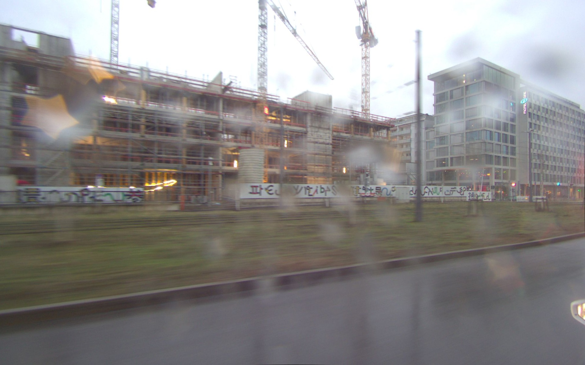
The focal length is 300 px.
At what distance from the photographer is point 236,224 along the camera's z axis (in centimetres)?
1461

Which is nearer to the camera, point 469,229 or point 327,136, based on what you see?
point 469,229

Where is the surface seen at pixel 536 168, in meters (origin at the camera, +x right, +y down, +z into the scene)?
(19.07, -1.23, 23.65)

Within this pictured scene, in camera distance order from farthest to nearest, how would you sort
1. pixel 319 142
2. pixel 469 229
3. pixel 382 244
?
pixel 319 142 → pixel 469 229 → pixel 382 244

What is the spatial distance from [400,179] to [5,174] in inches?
2819

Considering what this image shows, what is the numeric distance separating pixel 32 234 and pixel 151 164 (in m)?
32.1

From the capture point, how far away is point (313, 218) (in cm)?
1717

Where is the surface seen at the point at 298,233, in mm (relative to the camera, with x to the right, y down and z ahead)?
(131, 1583, 10186)

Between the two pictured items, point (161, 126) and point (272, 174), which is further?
point (272, 174)

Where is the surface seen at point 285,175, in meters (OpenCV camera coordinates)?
(-1.78, -1.81, 58.04)

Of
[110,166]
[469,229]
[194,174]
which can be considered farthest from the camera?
[194,174]

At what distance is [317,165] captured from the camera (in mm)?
55975

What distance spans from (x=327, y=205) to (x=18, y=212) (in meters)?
24.8

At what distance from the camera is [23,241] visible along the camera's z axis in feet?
30.3

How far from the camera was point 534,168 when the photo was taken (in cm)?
2382

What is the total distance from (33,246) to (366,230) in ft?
32.8

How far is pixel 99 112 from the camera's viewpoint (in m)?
41.0

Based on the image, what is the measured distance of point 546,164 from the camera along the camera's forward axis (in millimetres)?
23478

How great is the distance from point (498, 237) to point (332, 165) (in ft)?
159

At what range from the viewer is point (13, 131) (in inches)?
1334

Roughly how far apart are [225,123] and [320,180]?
785 inches

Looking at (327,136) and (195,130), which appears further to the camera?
(327,136)

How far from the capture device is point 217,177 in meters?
46.9
